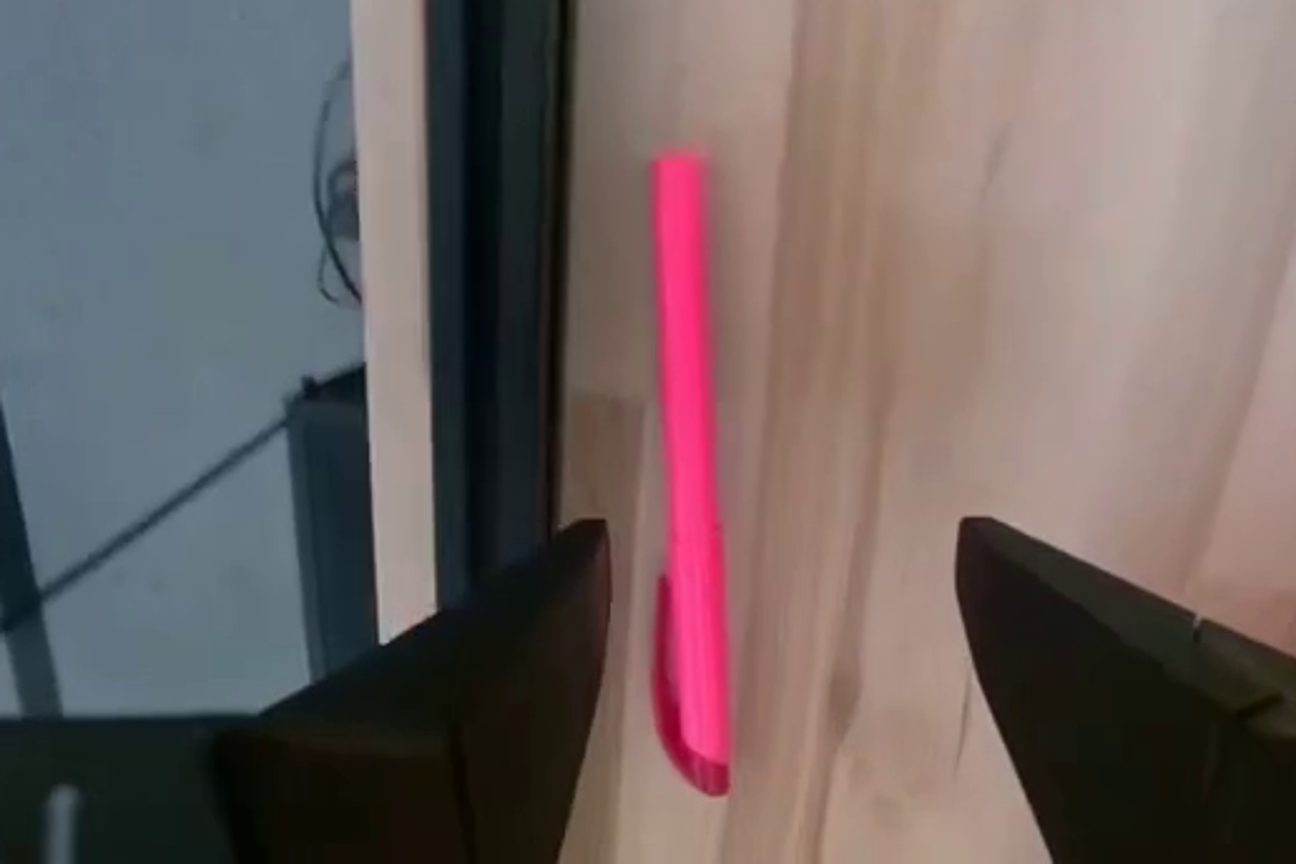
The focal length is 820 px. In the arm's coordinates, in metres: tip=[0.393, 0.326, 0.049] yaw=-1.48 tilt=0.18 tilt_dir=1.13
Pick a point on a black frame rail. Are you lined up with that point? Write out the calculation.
Black frame rail: pixel (498, 287)
Going straight down, the gripper lands at: (812, 445)
Error right in the picture ~ -0.054 m
Error up in the picture ~ 0.033 m
Picture right, in the arm's axes = (cos(yaw), sin(yaw)) = (cos(-1.48), sin(-1.48)) = (0.091, -0.996)
Picture up, in the arm's axes = (-sin(yaw), cos(yaw)) = (0.996, 0.091)
Move = error right * picture right + error up * picture up = -0.054 * (0.091, -0.996) + 0.033 * (0.996, 0.091) = (0.028, 0.057) m
Goal = tip + move = (0.393, 0.326) + (0.028, 0.057) = (0.421, 0.383) m
Length of the move = sqrt(0.028**2 + 0.057**2) = 0.064 m
Lined up (within 0.02 m)? 0.064 >= 0.02, so no
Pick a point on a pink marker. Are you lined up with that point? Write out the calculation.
Pink marker: pixel (689, 463)
Going straight down, the gripper lands at: (812, 445)
Error right in the picture ~ -0.023 m
Error up in the picture ~ -0.002 m
Picture right, in the arm's axes = (cos(yaw), sin(yaw)) = (cos(-1.48), sin(-1.48)) = (0.091, -0.996)
Picture up, in the arm's axes = (-sin(yaw), cos(yaw)) = (0.996, 0.091)
Move = error right * picture right + error up * picture up = -0.023 * (0.091, -0.996) + (-0.002) * (0.996, 0.091) = (-0.004, 0.023) m
Goal = tip + move = (0.393, 0.326) + (-0.004, 0.023) = (0.389, 0.349) m
Length of the move = sqrt((-0.004)**2 + 0.023**2) = 0.023 m
Lined up (within 0.02 m)? 0.023 >= 0.02, so no
